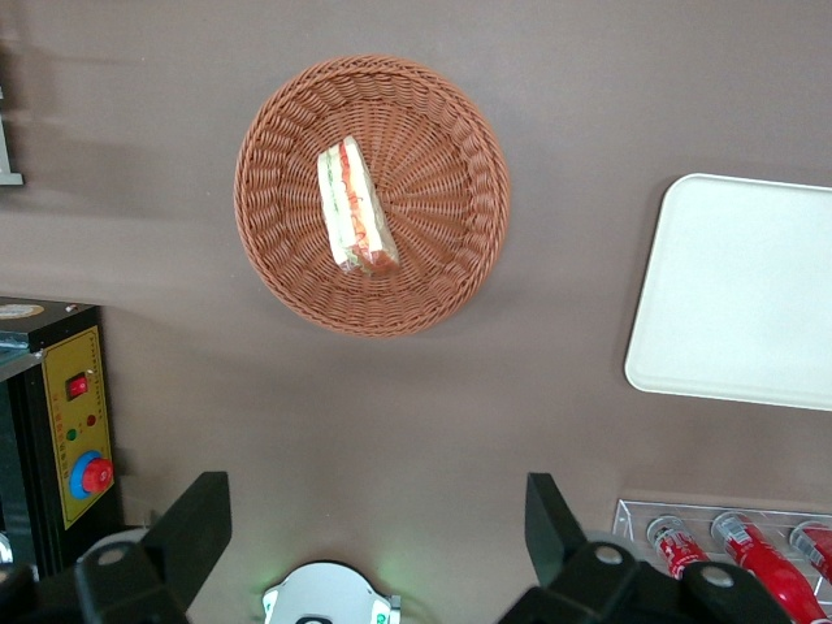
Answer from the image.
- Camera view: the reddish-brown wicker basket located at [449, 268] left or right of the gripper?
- Right
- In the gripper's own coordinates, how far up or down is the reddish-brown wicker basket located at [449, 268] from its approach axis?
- Up by 39 mm
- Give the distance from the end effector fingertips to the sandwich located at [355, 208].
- 373 mm
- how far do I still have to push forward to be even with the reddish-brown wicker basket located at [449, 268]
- 440 mm
